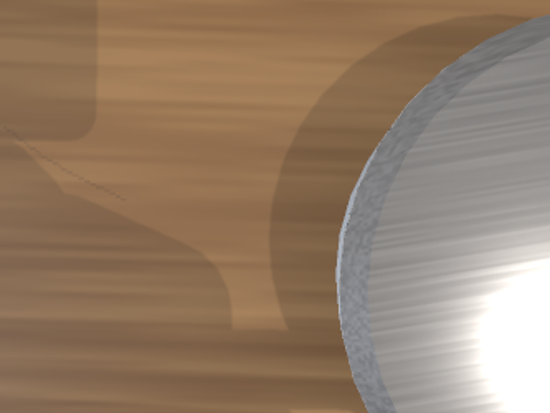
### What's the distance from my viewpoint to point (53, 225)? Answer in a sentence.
Point (53, 225) sits about 5.2 in away.

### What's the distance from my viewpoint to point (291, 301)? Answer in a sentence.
Point (291, 301) sits about 5.1 in away.

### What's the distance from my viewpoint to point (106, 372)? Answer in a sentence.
Point (106, 372) sits about 5.2 in away.

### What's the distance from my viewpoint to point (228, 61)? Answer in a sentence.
Point (228, 61) sits about 5.1 in away.

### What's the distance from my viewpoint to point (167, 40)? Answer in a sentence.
Point (167, 40) sits about 5.2 in away.

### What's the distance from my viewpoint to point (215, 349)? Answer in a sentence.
Point (215, 349) sits about 5.1 in away.

